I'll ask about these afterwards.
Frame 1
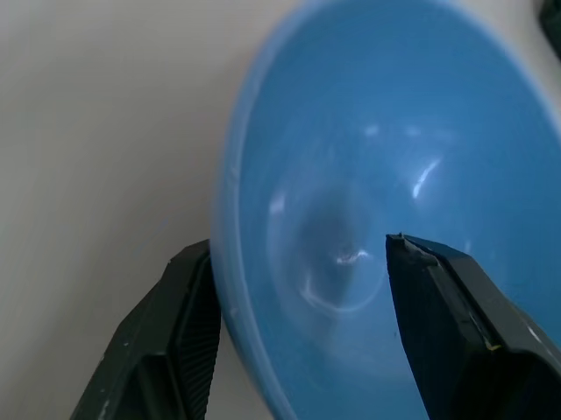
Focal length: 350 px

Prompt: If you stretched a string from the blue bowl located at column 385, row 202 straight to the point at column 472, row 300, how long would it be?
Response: 7.6 centimetres.

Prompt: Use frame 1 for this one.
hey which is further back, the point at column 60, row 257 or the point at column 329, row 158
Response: The point at column 329, row 158.

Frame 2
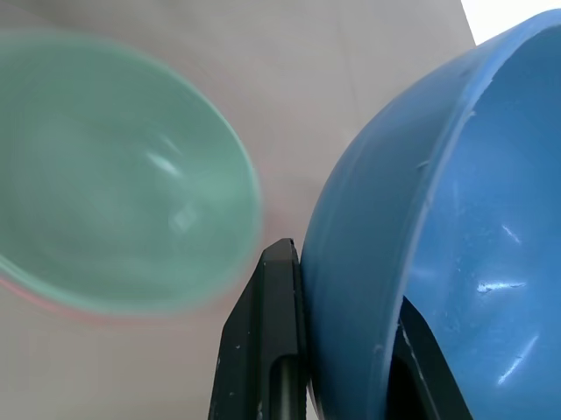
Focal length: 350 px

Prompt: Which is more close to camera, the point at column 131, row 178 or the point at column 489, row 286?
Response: The point at column 489, row 286.

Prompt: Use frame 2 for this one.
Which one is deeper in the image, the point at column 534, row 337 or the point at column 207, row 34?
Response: The point at column 207, row 34.

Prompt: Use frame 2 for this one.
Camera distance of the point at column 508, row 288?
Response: 15.7 centimetres.

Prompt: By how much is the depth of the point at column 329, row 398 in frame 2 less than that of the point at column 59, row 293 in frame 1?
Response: 2.9 centimetres.

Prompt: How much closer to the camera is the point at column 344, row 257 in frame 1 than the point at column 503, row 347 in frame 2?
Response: 2.8 centimetres.

